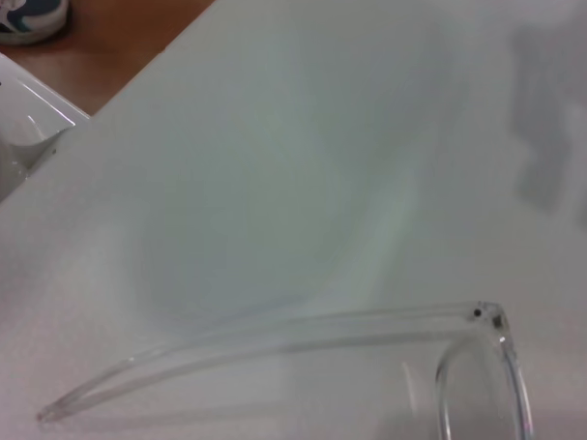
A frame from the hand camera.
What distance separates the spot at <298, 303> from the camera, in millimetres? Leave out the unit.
232
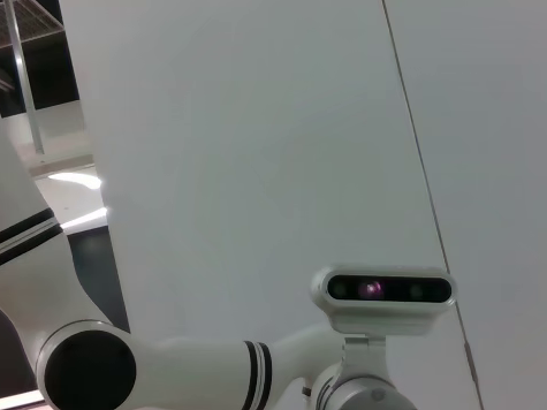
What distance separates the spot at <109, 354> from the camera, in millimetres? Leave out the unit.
541
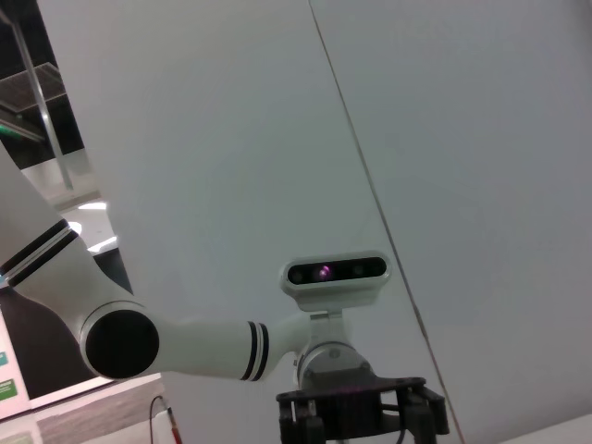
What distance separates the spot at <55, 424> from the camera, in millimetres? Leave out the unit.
4317
